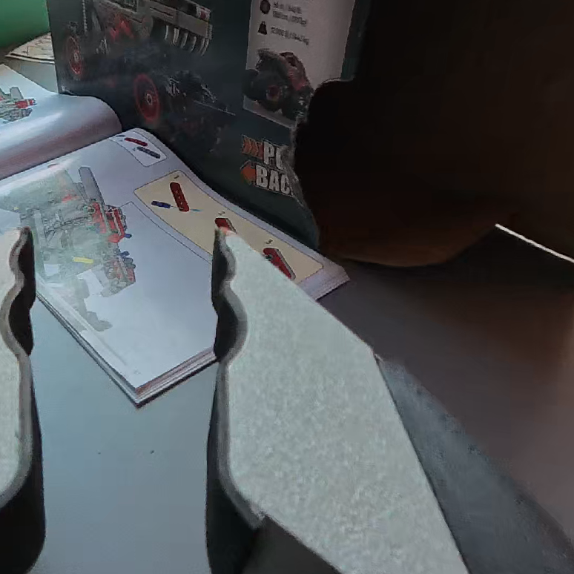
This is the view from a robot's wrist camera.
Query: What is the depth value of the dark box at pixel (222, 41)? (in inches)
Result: ~11.7 in
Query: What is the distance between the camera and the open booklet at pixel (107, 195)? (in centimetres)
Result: ~32.9 cm
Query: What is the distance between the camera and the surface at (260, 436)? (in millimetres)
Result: ~82 mm
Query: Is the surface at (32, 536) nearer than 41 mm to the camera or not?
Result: No
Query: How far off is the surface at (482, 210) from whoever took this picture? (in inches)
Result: ~13.2 in
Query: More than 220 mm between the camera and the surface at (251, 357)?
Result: No
